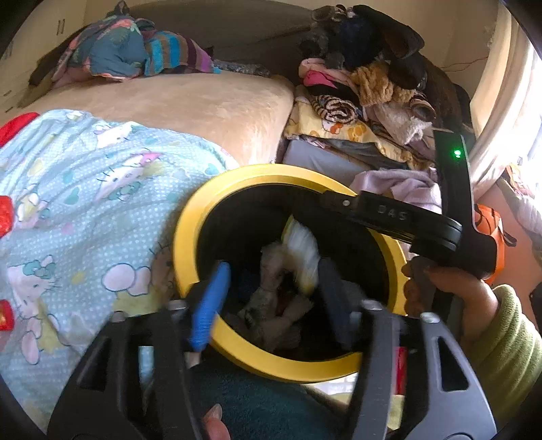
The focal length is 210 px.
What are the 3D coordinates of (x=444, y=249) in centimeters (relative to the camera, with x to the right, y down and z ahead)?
(11.2, 2.2, 9.9)

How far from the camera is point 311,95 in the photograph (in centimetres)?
84.2

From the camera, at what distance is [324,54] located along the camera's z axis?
0.701m

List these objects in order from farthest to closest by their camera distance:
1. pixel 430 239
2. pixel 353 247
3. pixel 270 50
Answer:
1. pixel 270 50
2. pixel 353 247
3. pixel 430 239

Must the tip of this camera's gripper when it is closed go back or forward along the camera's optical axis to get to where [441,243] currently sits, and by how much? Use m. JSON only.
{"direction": "back", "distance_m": 0.033}

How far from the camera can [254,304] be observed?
331mm

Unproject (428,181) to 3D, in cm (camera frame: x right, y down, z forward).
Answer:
(54.0, -11.7, 55.9)

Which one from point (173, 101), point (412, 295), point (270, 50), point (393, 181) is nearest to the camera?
point (412, 295)

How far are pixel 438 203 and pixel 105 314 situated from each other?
782 mm

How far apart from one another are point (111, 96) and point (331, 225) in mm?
819

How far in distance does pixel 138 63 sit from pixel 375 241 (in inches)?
45.68

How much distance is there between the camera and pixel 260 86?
0.788 metres

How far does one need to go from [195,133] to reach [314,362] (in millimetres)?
402

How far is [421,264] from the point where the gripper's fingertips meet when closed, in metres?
0.122

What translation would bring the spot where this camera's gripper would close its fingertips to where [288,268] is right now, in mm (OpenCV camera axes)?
(30, 53, 207)

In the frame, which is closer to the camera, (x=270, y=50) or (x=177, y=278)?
(x=177, y=278)

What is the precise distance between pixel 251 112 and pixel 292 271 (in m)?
0.430

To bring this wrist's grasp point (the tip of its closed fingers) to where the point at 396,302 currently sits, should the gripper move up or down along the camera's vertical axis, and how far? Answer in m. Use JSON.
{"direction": "down", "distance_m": 0.061}

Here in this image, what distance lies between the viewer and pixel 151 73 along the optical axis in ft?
2.243

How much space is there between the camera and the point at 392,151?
82.0 cm

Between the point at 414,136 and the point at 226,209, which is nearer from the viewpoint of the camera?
the point at 226,209

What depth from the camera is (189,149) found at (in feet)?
0.994

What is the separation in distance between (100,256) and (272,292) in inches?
10.74

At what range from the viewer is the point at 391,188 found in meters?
0.630

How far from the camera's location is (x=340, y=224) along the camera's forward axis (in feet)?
0.984

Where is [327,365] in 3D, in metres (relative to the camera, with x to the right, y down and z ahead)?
(0.043, 0.114, 0.124)
